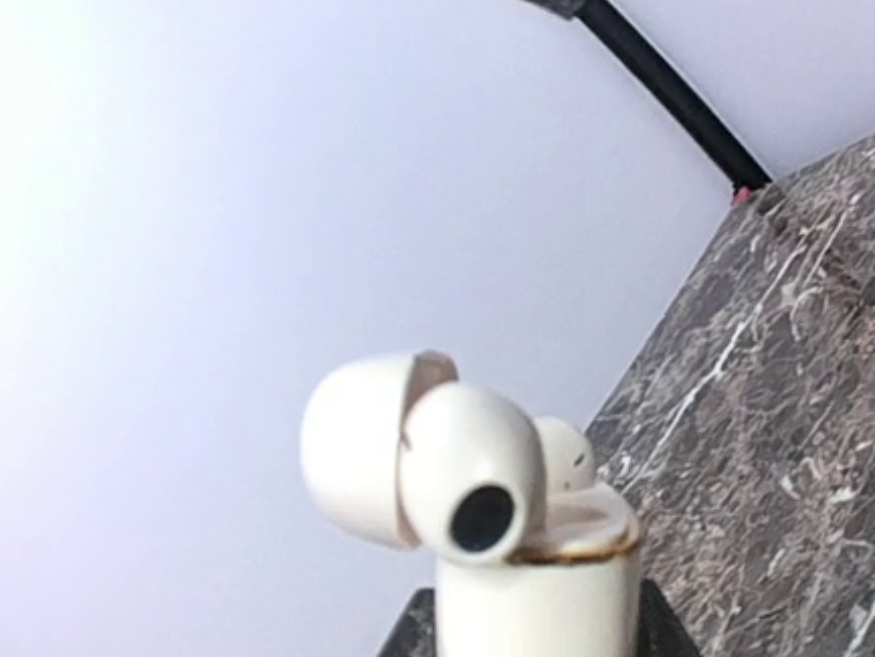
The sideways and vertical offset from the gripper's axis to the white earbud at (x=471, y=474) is 0.3 in left and 1.8 in up.
